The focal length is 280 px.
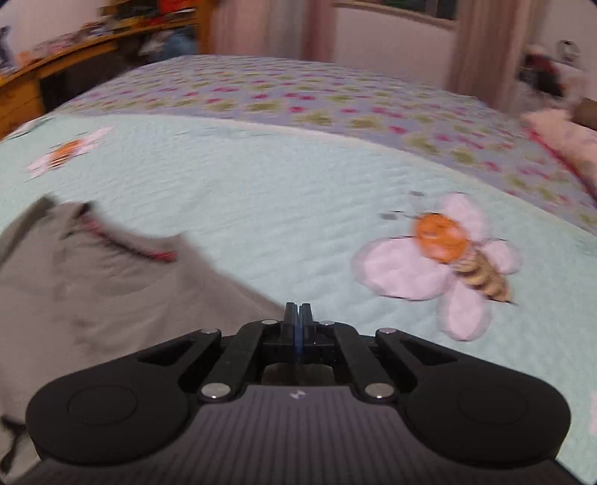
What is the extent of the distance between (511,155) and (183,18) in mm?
1945

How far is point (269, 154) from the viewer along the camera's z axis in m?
0.294

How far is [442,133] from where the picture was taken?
17.07 inches

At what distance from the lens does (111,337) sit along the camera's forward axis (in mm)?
120

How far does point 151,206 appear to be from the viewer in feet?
0.714

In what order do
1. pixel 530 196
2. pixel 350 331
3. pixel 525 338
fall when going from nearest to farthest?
pixel 350 331 → pixel 525 338 → pixel 530 196

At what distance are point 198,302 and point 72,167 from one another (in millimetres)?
295

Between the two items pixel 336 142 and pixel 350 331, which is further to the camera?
pixel 336 142

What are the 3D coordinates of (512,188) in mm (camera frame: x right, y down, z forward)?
(316, -85, 326)

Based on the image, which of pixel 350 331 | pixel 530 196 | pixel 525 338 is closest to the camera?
pixel 350 331

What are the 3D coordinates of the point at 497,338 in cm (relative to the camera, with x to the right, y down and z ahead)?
(14.0, 6.7, 15.6)

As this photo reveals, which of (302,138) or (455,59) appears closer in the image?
(302,138)

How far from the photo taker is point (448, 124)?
48.2cm

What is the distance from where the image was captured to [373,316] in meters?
0.165

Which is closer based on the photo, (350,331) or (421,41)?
(350,331)

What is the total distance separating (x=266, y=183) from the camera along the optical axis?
0.254 metres

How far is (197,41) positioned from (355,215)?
183.3 centimetres

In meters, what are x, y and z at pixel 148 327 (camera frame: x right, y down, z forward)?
(-0.079, 0.043, 0.124)

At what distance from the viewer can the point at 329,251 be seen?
0.660 feet

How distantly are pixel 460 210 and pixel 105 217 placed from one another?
13.65 inches

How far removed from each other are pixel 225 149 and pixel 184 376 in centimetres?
28.0

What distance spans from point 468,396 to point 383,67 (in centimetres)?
191.5

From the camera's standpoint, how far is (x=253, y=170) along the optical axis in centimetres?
26.8
